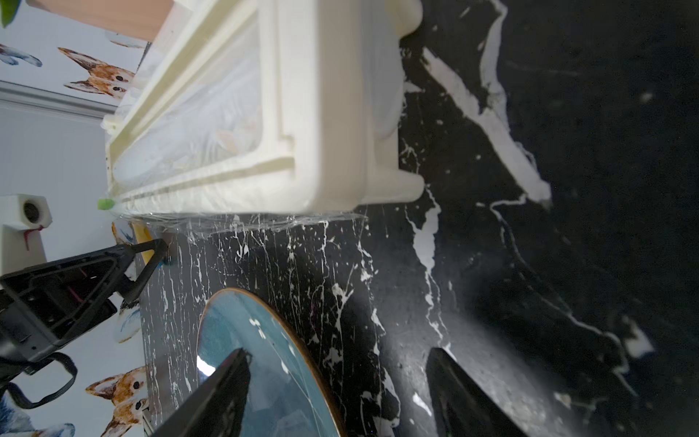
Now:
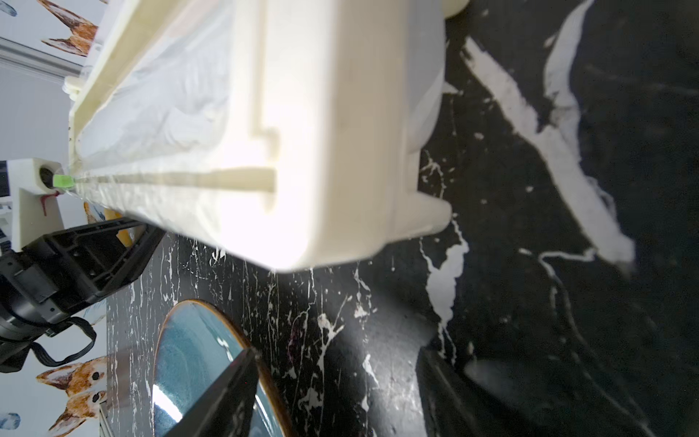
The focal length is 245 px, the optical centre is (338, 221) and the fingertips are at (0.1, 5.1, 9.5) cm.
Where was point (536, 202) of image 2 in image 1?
[483, 166]
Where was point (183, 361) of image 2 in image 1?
[221, 346]
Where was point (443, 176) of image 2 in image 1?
[417, 156]
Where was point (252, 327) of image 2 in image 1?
[277, 308]
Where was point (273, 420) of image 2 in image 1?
[308, 378]
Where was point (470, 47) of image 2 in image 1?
[426, 55]
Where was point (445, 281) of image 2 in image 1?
[426, 238]
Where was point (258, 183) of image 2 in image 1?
[285, 165]
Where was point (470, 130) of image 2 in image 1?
[433, 119]
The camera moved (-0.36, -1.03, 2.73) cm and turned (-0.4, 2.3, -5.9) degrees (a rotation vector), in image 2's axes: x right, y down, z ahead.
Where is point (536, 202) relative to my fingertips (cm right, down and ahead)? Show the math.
In image 1: (483, 166)
Lens distortion: small
Corrected for the turn = (483, 166) rotated by (0.4, -2.3, 5.9) degrees = (475, 180)
Shift in x = 475 − 536 = -61 px
Pixels from centre = 475 − 338 = 137 px
Depth = (focal length × move right − pixels from centre × move ahead) / shift = (245 × (-0.36) − 137 × 2.73) / (-61) = (-88.2 − 374.01) / (-61) = -462.21 / (-61) = 7.6 cm
Right of the camera = (x − centre x) × depth / focal length = (536 − 338) × 7.6 / 245 = 6.1 cm
Down from the camera = (y − centre y) × depth / focal length = (202 − 221) × 7.6 / 245 = -0.6 cm
From the fingertips = (right, down, depth) − fingertips = (6.1, -0.6, 7.6) − (0.1, 5.1, 9.5) = (6.0, -5.7, -1.9) cm
Between the fingers? no
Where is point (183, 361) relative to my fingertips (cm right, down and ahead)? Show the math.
In image 1: (221, 346)
Lens distortion: small
Corrected for the turn = (221, 346) rotated by (0.4, -2.3, 5.9) degrees = (197, 333)
Shift in y = 333 − 361 = -28 px
Pixels from centre = 333 − 221 = 112 px
Depth = (focal length × move down − pixels from centre × move ahead) / shift = (245 × (-1.03) − 112 × 2.73) / (-28) = (-252.35 − 305.76) / (-28) = -558.11 / (-28) = 19.9 cm
Right of the camera ≈ -12.6 cm
Down from the camera ≈ 10.6 cm
From the fingertips = (right, down, depth) − fingertips = (-12.6, 10.6, 19.9) − (0.1, 5.1, 9.5) = (-12.7, 5.5, 10.4) cm
Between the fingers? no
